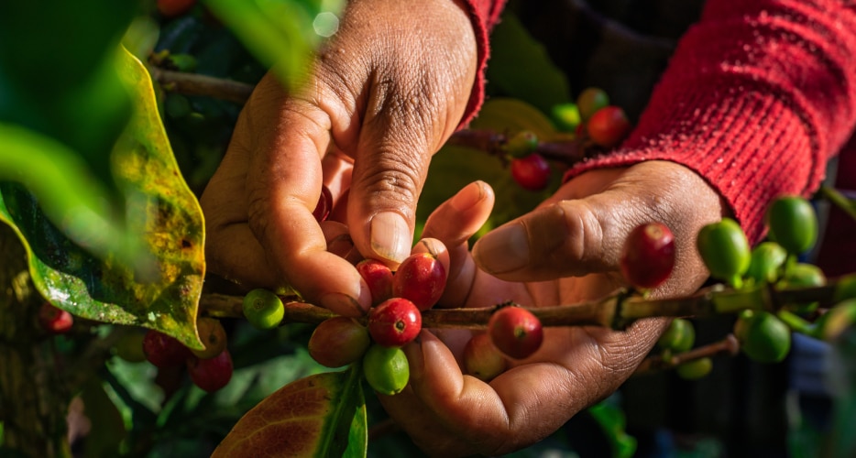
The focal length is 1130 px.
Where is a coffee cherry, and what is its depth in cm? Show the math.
Position in the image: (648, 255)
Edge pixels: (638, 287), (658, 223)
Size in pixels = √((658 - 638)² + (287 - 223)²) = 67 px
Actual size ≈ 1.5 cm
Depth = focal length × actual size / size in pixels = 1130 × 1.5 / 67 = 25.3 cm
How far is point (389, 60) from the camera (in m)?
0.362
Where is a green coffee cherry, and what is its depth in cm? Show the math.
Position in the image: (724, 249)
Edge pixels: (714, 223), (737, 285)
Size in pixels = √((737 - 714)² + (285 - 223)²) = 66 px
Actual size ≈ 1.5 cm
Depth = focal length × actual size / size in pixels = 1130 × 1.5 / 66 = 25.7 cm
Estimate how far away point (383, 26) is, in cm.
37.0
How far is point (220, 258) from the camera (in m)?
0.329
